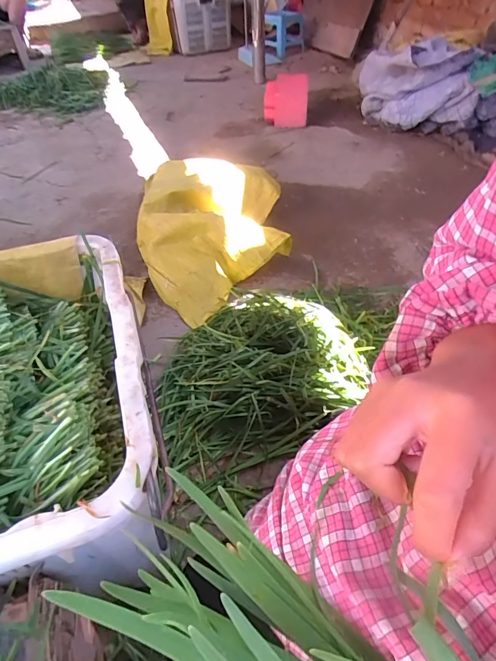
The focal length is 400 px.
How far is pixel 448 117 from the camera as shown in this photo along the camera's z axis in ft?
5.23

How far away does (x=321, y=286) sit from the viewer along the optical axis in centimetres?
108.1

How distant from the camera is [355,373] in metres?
0.77

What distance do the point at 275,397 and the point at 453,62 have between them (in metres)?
1.52

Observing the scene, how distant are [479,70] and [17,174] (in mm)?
1771

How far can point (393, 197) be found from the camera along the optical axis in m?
1.39

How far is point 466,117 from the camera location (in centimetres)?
154.4

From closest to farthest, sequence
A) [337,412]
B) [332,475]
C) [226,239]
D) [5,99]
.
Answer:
[332,475] < [337,412] < [226,239] < [5,99]

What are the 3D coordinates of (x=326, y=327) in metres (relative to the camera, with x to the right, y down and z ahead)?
(0.159, -0.006, 0.819)

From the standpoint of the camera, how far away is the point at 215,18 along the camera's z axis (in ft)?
7.65

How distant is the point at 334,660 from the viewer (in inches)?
5.86

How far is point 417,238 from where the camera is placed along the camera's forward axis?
118.4 centimetres

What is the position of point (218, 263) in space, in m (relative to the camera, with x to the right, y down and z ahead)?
(-0.077, -0.176, 1.053)

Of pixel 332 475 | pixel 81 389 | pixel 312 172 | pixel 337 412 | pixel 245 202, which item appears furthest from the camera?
pixel 312 172

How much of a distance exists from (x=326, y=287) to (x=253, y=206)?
343mm

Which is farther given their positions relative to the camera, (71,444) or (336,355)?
(336,355)

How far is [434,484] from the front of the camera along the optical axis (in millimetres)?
141

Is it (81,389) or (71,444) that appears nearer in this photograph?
(71,444)

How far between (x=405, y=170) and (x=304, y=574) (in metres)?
1.55

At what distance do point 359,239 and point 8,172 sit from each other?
1.36 metres

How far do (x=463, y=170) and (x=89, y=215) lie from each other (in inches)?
55.18

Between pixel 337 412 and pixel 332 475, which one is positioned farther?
pixel 337 412

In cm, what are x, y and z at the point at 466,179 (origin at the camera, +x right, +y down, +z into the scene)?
(82.0, -56.7, 151.2)
